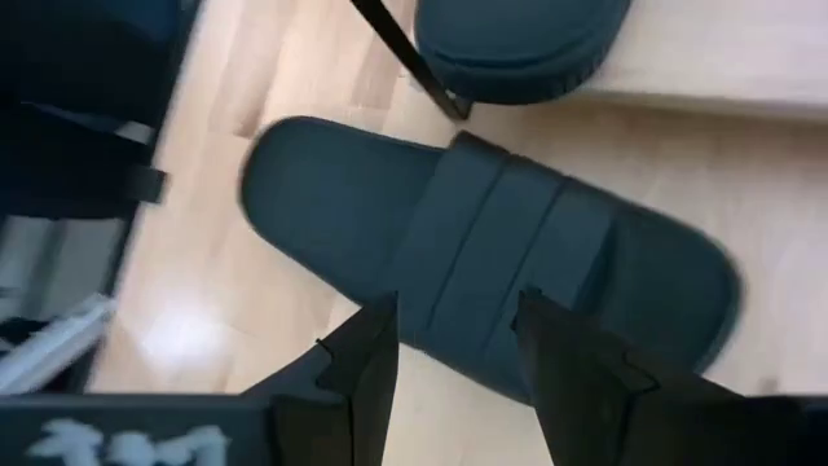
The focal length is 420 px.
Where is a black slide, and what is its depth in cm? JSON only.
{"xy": [449, 225], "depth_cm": 18.1}
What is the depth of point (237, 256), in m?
0.284
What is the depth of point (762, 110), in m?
0.147
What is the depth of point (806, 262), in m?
0.169
